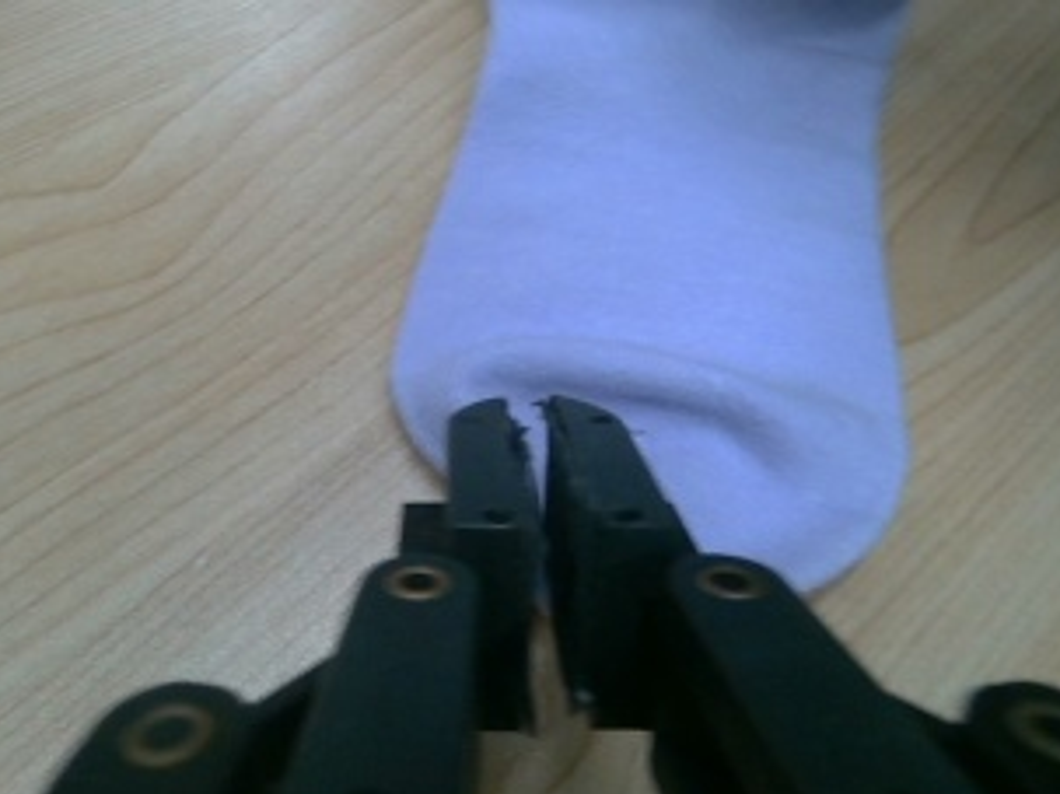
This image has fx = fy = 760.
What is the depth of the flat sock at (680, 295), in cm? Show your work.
Real size ≈ 8.4 cm
Opposite edges: (411, 295), (886, 295)
Size in the image = 886 - 411 = 475 px
Depth = focal length · real size / size in the image = 760 · 8.4 / 475 = 13.4 cm
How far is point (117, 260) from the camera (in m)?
0.13
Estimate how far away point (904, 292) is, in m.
0.14
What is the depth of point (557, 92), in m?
0.14
